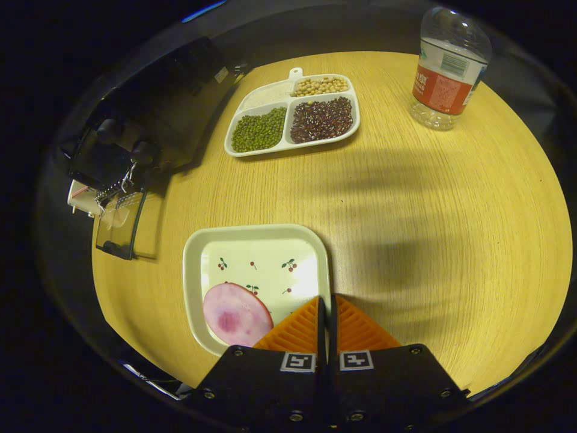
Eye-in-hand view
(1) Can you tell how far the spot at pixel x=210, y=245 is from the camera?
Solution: ~18.9 cm
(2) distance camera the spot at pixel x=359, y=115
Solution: ~15.9 cm
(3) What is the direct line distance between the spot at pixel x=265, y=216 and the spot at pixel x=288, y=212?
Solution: ~2.3 cm
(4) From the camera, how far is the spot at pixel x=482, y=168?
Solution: ~11.3 cm
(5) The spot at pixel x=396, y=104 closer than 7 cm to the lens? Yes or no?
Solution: No
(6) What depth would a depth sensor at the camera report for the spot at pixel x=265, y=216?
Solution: ~17.9 cm
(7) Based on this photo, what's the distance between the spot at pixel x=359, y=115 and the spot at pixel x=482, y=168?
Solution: ~14.6 cm
